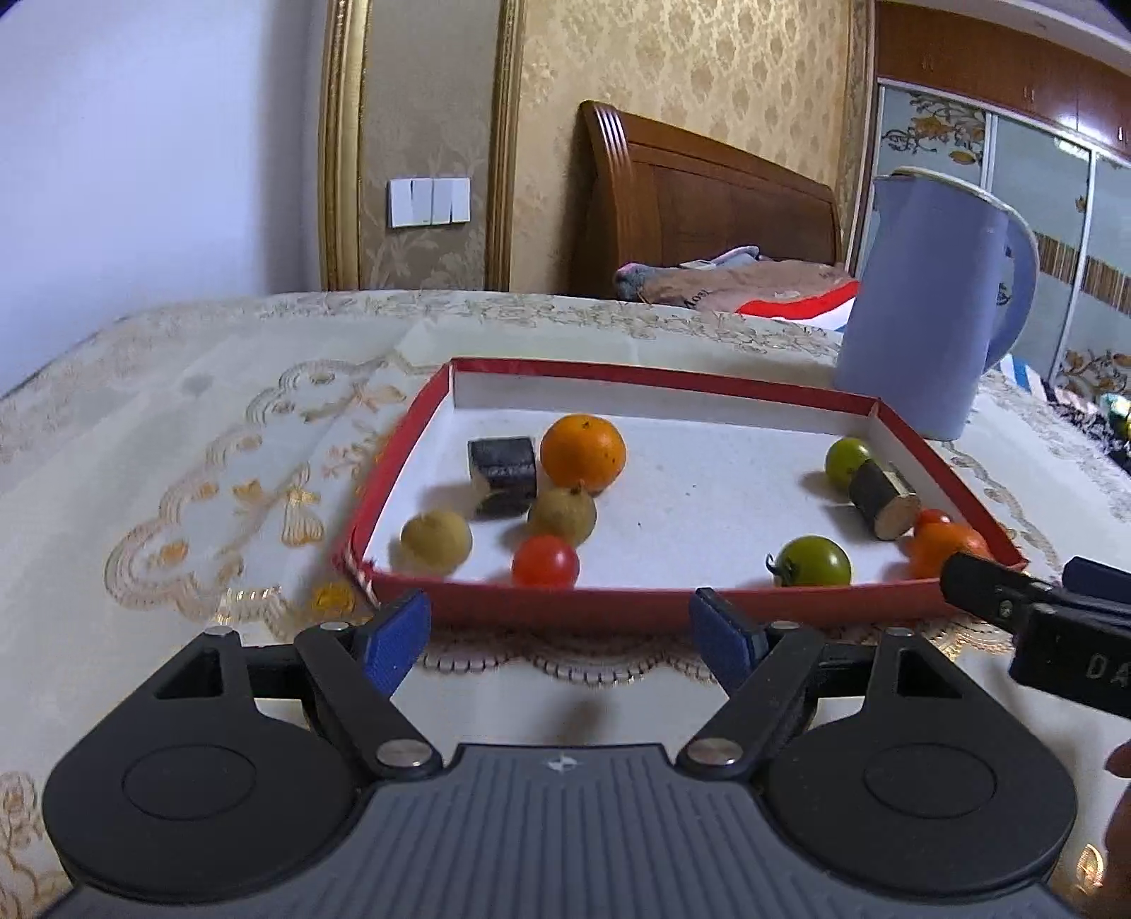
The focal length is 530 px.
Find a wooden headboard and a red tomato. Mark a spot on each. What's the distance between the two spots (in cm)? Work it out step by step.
Wooden headboard: at (707, 206), depth ~ 137.4 cm
Red tomato: at (545, 560), depth ~ 19.8 cm
Gap in the image plane ~ 91.9 cm
Depth gap = 137.4 - 19.8 = 117.6 cm
Straight-line distance = sqrt(gap in the image plane**2 + depth gap**2) = sqrt(91.9**2 + 117.6**2) = 149.2 cm
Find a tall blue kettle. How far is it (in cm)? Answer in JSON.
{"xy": [927, 312], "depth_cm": 35.5}
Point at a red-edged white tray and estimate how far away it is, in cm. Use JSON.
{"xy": [658, 609], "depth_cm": 18.1}
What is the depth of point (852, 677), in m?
0.086
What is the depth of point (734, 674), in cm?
10.6
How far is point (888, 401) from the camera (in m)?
0.399
